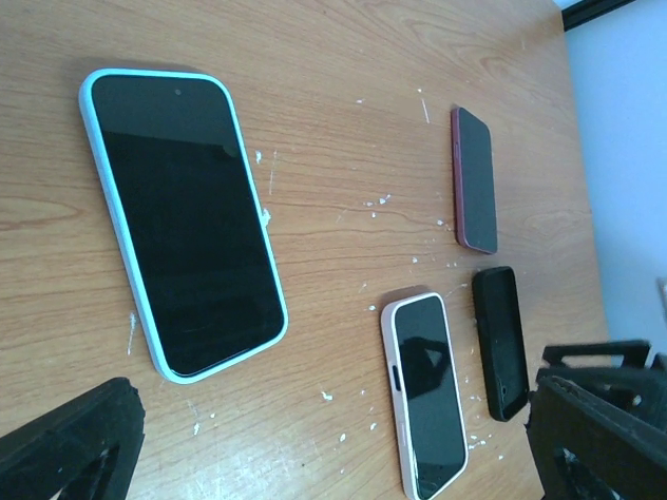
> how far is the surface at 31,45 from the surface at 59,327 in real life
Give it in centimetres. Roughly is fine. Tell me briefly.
Roughly 12 cm in a straight line.
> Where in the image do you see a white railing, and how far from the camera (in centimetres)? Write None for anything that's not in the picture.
None
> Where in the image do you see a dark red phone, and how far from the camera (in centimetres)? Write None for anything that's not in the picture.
475,180, 42 cm
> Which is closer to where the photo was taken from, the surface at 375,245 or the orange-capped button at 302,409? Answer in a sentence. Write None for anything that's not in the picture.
None
